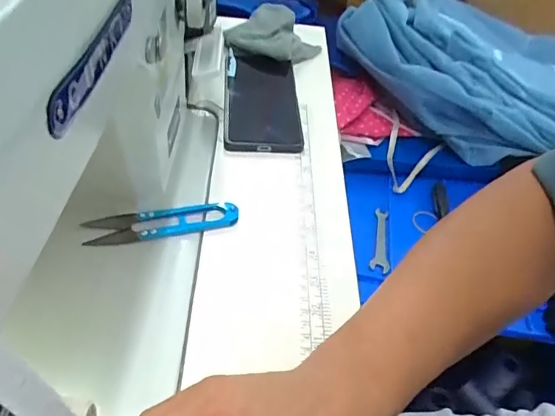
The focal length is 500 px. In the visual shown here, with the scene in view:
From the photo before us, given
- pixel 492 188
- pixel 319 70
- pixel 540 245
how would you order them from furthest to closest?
pixel 319 70 > pixel 492 188 > pixel 540 245

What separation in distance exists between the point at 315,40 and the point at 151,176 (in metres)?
0.339

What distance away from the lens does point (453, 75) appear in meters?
0.842

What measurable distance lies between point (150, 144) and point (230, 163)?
0.105 m

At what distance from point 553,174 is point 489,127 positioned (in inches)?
21.65

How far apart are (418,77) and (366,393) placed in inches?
27.04

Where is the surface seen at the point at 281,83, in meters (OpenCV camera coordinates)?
(0.005, -0.143, 0.569)

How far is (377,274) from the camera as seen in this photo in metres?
0.726

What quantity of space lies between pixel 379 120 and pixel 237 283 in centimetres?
53.5

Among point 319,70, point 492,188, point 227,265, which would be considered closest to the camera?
point 492,188

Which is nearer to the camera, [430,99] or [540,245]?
[540,245]

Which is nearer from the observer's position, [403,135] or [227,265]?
[227,265]

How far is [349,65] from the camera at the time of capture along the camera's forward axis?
94.2 cm

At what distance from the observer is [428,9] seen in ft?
3.733

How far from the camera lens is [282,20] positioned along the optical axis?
60.4 centimetres

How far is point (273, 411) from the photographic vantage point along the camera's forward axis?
23.5cm

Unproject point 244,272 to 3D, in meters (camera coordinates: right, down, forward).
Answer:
(-0.032, 0.062, 0.479)

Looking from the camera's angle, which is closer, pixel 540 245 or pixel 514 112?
pixel 540 245

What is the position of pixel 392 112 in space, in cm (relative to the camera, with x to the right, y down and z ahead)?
(21.1, -17.5, 90.6)

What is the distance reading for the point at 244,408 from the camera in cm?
23.5

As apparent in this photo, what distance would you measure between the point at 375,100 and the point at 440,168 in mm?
175

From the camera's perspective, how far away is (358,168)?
34.16 inches

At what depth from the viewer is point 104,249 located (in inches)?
14.70
